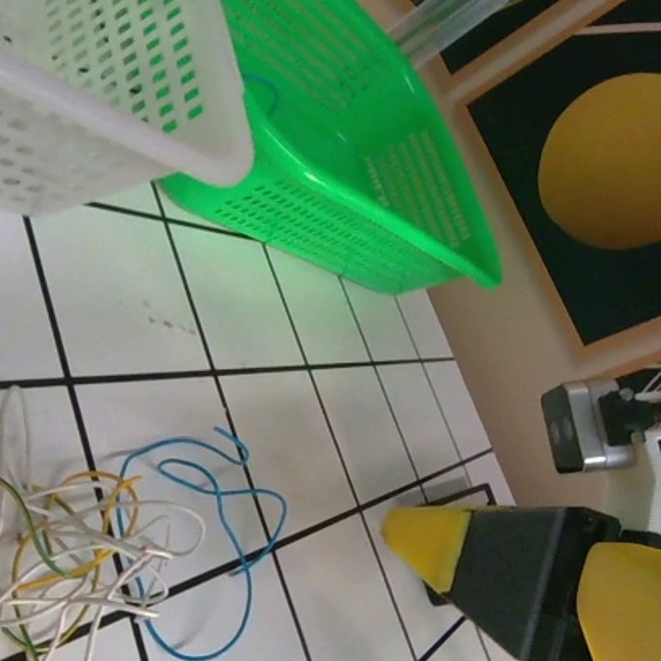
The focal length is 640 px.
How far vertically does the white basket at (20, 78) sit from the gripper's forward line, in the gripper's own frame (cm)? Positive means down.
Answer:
-5.9
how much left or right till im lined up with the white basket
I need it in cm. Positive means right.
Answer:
-6.8
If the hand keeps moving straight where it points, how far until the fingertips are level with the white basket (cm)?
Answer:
12.6
